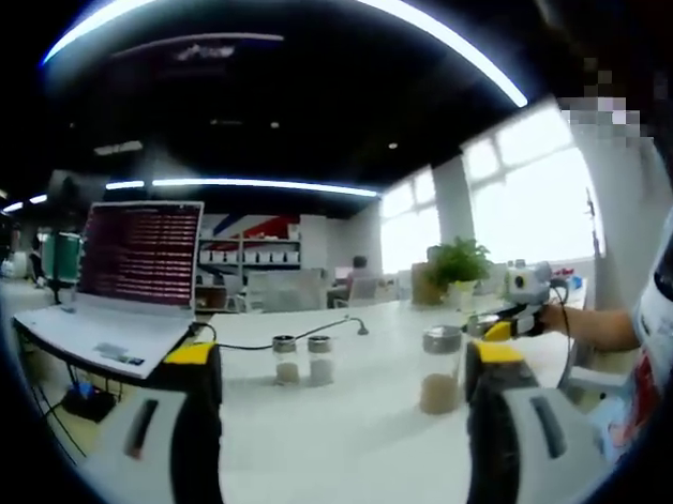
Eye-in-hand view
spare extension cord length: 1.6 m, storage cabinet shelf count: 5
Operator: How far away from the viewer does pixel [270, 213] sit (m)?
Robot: Looks like 5.39m.
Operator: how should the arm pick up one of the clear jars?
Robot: Grip gently around the body, keep it upright
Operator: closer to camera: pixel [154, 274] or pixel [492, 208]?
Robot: Pixel [154, 274] is nearer the lens.
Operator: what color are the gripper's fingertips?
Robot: The tips are yellow on top and black along the sides.
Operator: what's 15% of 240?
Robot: 15% of 240 is 36.
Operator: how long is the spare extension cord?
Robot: 1.6 m
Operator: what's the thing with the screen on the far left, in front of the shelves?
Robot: An open laptop
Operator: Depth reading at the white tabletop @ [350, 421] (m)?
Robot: Somewhere near 0.24m.
